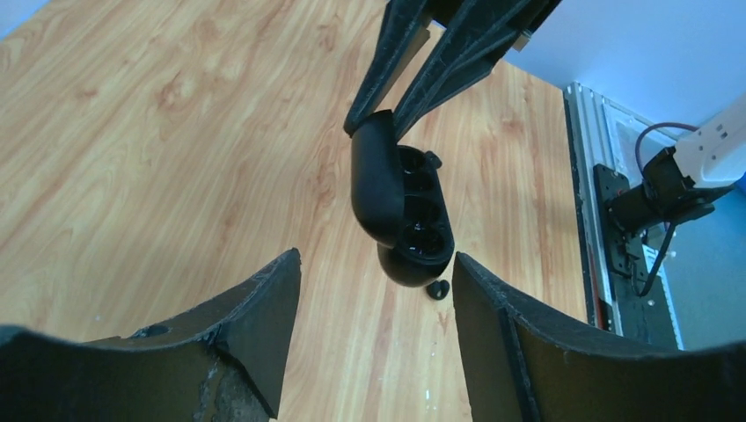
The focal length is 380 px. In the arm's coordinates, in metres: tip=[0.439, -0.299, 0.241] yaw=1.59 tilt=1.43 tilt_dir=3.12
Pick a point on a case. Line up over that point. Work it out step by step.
Case: pixel (399, 212)
Going straight down, the gripper lands at: (376, 259)
Error right in the image ≈ -0.004 m
Error up in the image ≈ 0.000 m
Image right, in the arm's axes = (cos(yaw), sin(yaw)) = (cos(1.59), sin(1.59)) = (-0.019, 1.000)
Image up, in the arm's axes = (-sin(yaw), cos(yaw)) = (-1.000, -0.019)
Move = error right × image right + error up × image up = -0.004 × (-0.019, 1.000) + 0.000 × (-1.000, -0.019) = (0.000, -0.004) m
Goal = tip + move = (0.439, -0.299) + (0.000, -0.004) = (0.439, -0.303) m
Distance to move = √(0.000² + (-0.004)²) = 0.004 m
Lined up before moving (within 0.02 m)? 0.004 < 0.02, so yes
